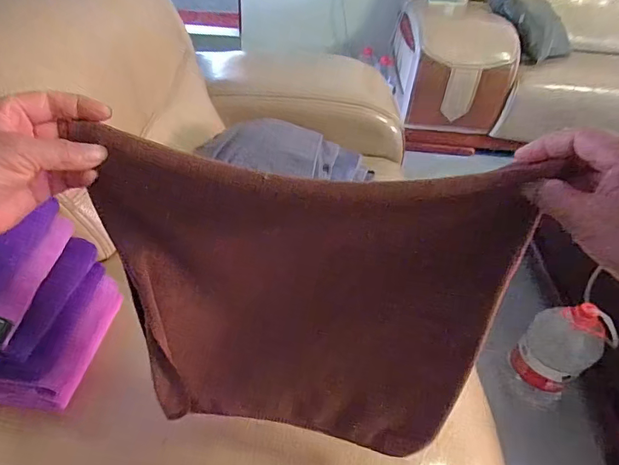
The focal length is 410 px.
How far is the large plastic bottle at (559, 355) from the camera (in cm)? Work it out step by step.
Opposite edges: (516, 392), (599, 309)
Physical size ≈ 31.8 cm
Apparent size = √((599 - 516)² + (392 - 309)²) = 117 px
Depth = focal length · physical size / apparent size = 410 · 31.8 / 117 = 111.4 cm
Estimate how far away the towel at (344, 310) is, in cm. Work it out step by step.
Opposite edges: (59, 128), (565, 170)
Physical size ≈ 47.9 cm
Apparent size = √((565 - 59)² + (170 - 128)²) = 508 px
Depth = focal length · physical size / apparent size = 410 · 47.9 / 508 = 38.7 cm
